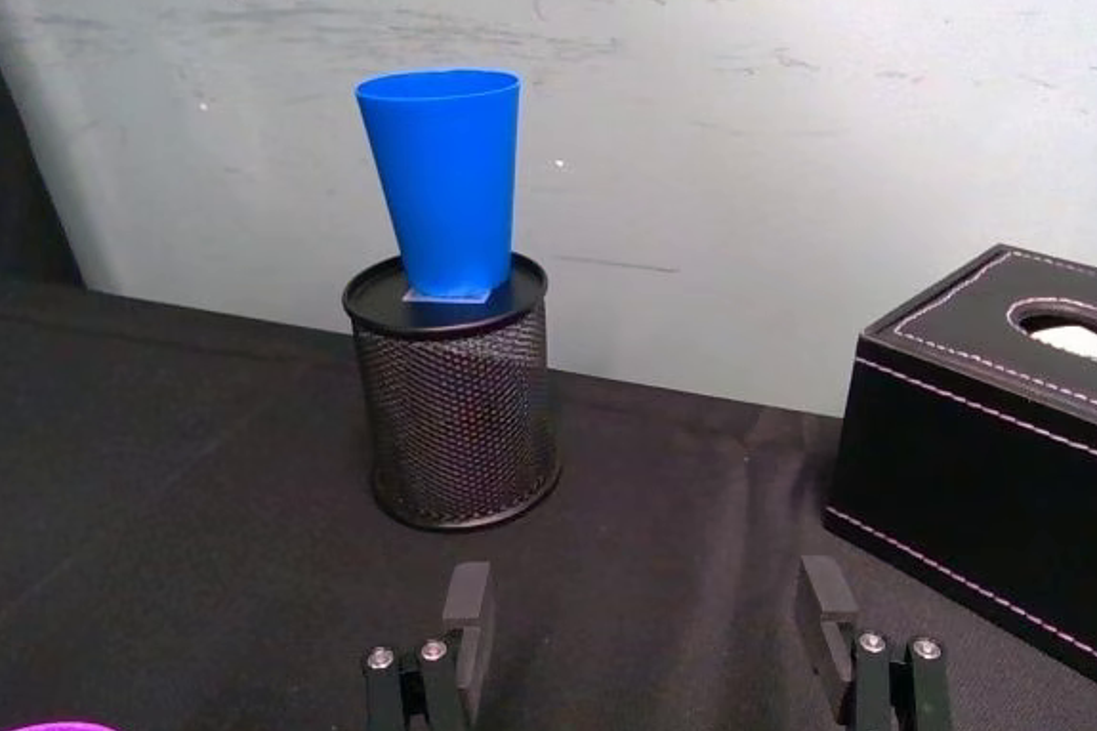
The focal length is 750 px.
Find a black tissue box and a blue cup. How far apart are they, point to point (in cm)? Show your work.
Black tissue box: pixel (1031, 457), depth ≈ 24.3 cm
Blue cup: pixel (441, 174), depth ≈ 27.8 cm
Offset in the image plane ≈ 22.2 cm
Depth offset = 27.8 - 24.3 = 3.5 cm
Straight-line distance = √(offset in the image plane² + depth offset²) = √(22.2² + 3.5²) = 22.5 cm
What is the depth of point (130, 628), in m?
0.28
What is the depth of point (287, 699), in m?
0.25
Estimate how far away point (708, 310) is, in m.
0.69
